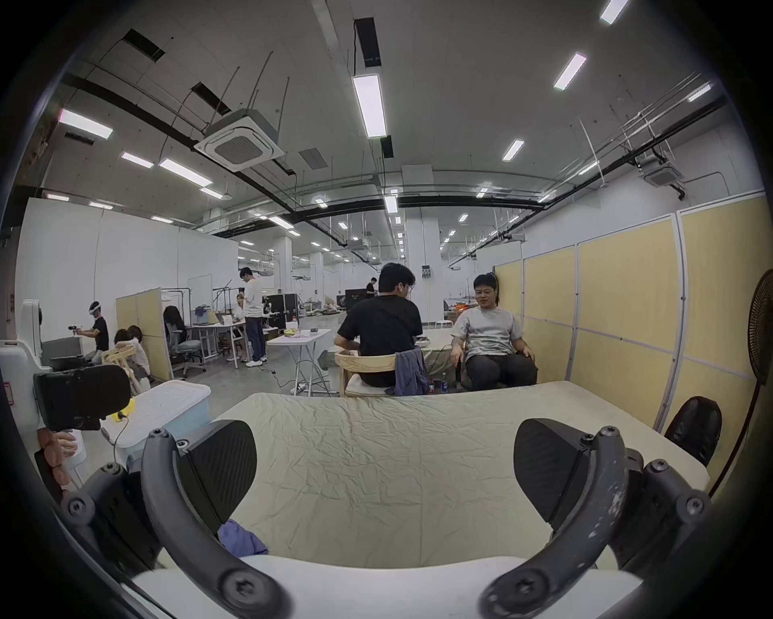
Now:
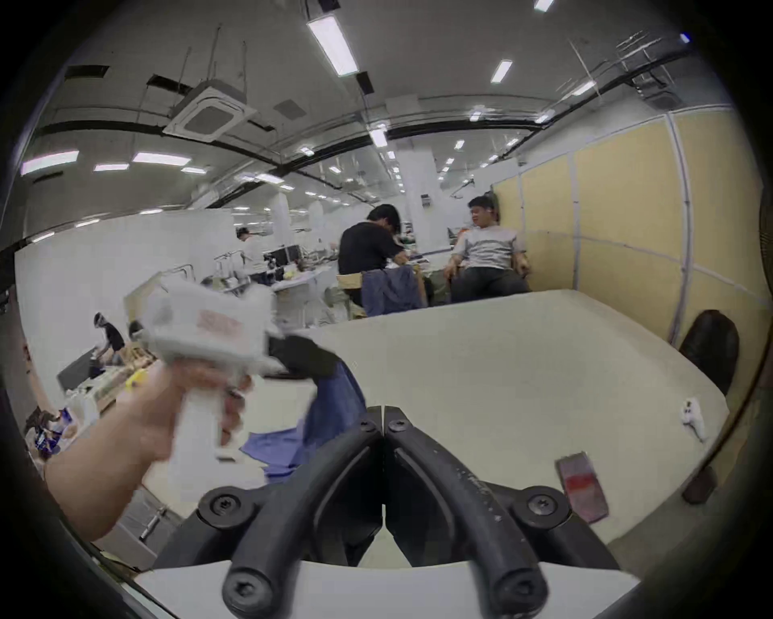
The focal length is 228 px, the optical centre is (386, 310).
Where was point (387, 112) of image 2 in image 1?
[403, 179]
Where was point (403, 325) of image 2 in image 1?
[408, 410]
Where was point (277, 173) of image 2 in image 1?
[290, 220]
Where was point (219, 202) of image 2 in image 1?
[228, 233]
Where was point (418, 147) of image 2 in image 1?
[426, 218]
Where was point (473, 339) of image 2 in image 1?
[479, 433]
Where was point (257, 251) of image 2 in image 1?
[256, 293]
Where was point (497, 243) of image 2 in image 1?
[499, 330]
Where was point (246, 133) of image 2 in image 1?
[269, 171]
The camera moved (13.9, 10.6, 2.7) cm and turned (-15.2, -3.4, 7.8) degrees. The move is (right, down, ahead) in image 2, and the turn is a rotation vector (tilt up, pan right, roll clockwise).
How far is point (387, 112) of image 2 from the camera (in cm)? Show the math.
Same point in image 1: (403, 179)
Lens distortion: too large to triangulate
Depth by eye ~ 511.1 cm
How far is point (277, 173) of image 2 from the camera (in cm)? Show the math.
Same point in image 1: (290, 220)
Lens distortion: too large to triangulate
Depth by eye ~ 551.1 cm
